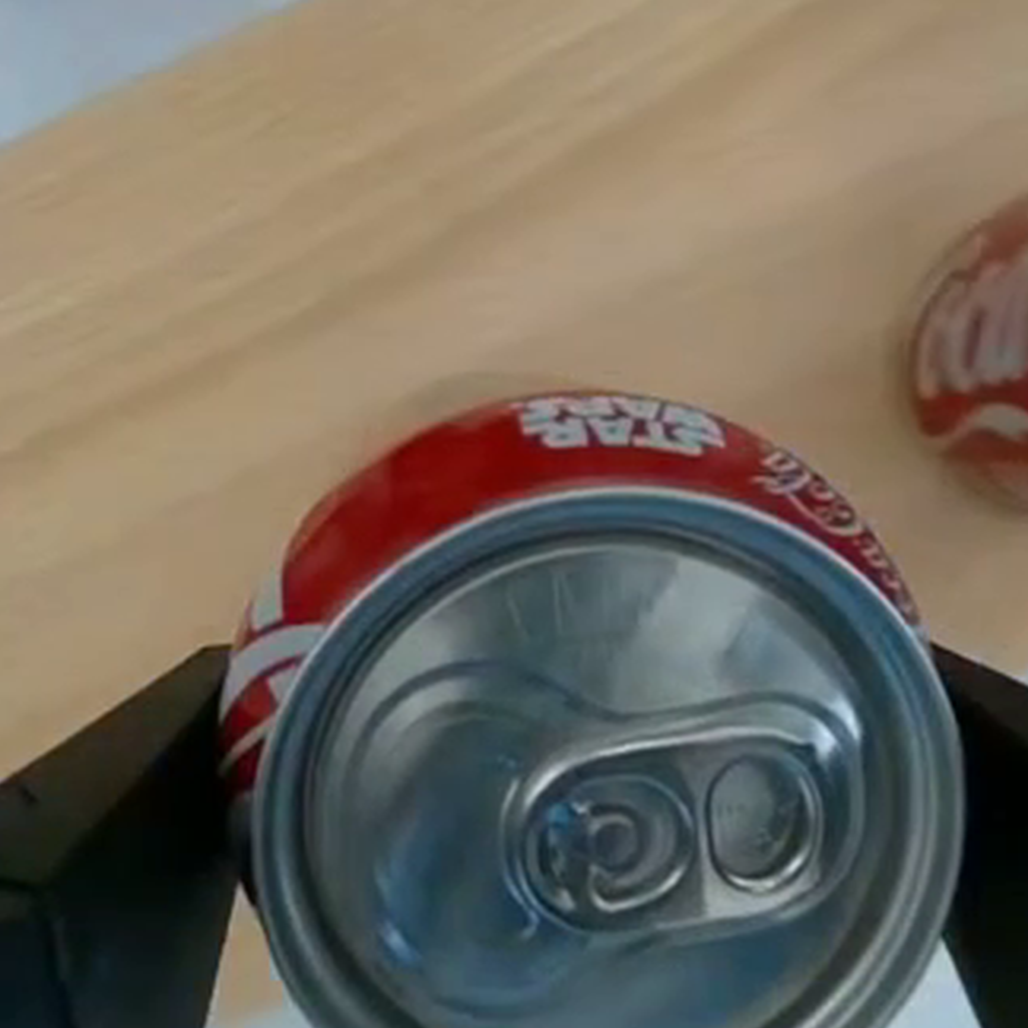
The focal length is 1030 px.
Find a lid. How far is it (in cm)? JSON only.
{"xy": [623, 842], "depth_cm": 8.2}
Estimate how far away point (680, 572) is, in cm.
8.1
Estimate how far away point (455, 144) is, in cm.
22.1
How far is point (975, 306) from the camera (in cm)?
18.7
